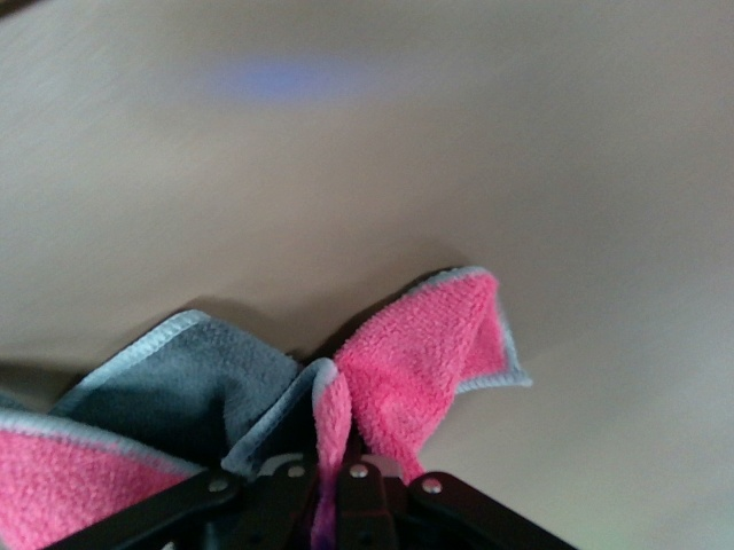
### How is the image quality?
The image is somewhat soft and grainy, with dim, uneven lighting.

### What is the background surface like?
A plain, smooth beige-grey surface

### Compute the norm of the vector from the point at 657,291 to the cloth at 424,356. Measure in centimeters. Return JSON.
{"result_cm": 11.0}

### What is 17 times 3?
17 times 3 is 51.

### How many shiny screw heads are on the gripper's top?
Four screw heads

